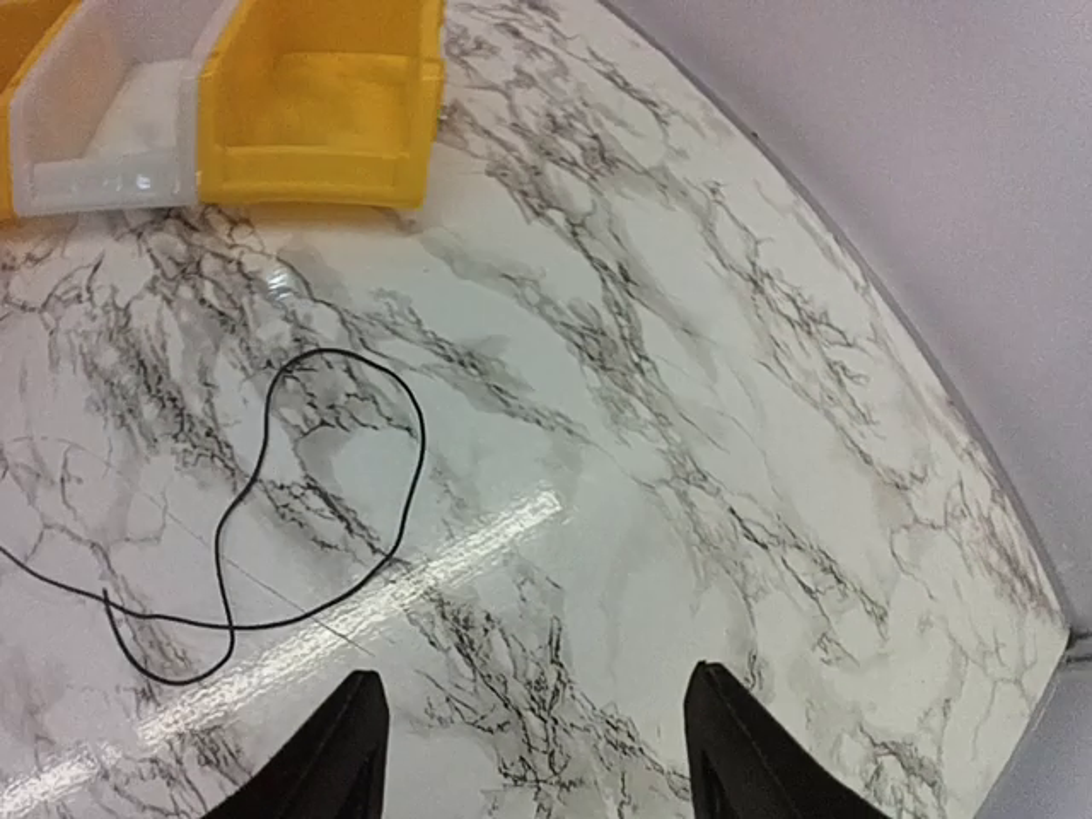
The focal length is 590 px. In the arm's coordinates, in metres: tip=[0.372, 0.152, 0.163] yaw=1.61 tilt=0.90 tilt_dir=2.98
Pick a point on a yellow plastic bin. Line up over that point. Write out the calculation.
Yellow plastic bin: at (319, 89)
Going straight down, the gripper lands at: (450, 675)
Offset right in the picture ≈ -0.108 m
Offset up in the picture ≈ 0.338 m
Picture right, in the arm's axes = (cos(yaw), sin(yaw)) = (cos(1.61), sin(1.61)) = (-0.039, 0.999)
Picture up, in the arm's axes = (-sin(yaw), cos(yaw)) = (-0.999, -0.039)
Move = offset right * picture right + offset up * picture up = -0.108 * (-0.039, 0.999) + 0.338 * (-0.999, -0.039) = (-0.333, -0.121) m
Target = tip + move = (0.372, 0.152) + (-0.333, -0.121) = (0.039, 0.031) m
Length of the move = sqrt((-0.333)^2 + (-0.121)^2) = 0.354 m
Lined up already (within 0.02 m)? 0.354 >= 0.02, so no
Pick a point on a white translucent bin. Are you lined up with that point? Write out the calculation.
White translucent bin: at (104, 110)
Going straight down, the gripper lands at: (450, 675)
Offset right in the picture ≈ -0.264 m
Offset up in the picture ≈ 0.318 m
Picture right, in the arm's axes = (cos(yaw), sin(yaw)) = (cos(1.61), sin(1.61)) = (-0.039, 0.999)
Picture up, in the arm's axes = (-sin(yaw), cos(yaw)) = (-0.999, -0.039)
Move = offset right * picture right + offset up * picture up = -0.264 * (-0.039, 0.999) + 0.318 * (-0.999, -0.039) = (-0.307, -0.276) m
Target = tip + move = (0.372, 0.152) + (-0.307, -0.276) = (0.065, -0.124) m
Length of the move = sqrt((-0.307)^2 + (-0.276)^2) = 0.413 m
Lined up (within 0.02 m)? 0.413 >= 0.02, so no
